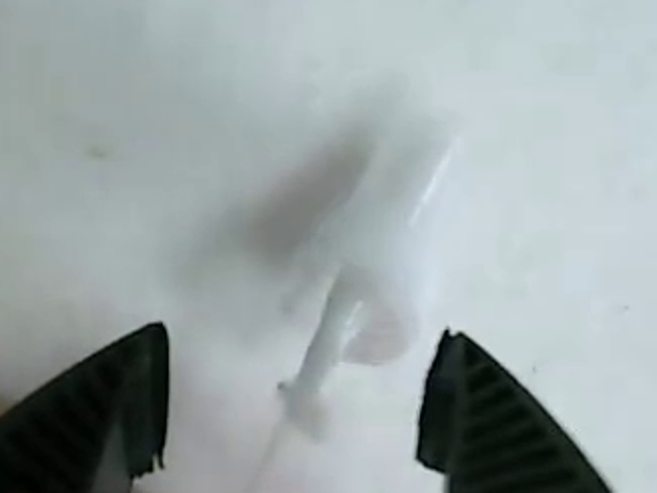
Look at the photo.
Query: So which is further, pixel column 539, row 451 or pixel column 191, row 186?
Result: pixel column 191, row 186
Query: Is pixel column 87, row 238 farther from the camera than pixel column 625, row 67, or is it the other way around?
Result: pixel column 625, row 67
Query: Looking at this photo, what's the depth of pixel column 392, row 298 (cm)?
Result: 19.0
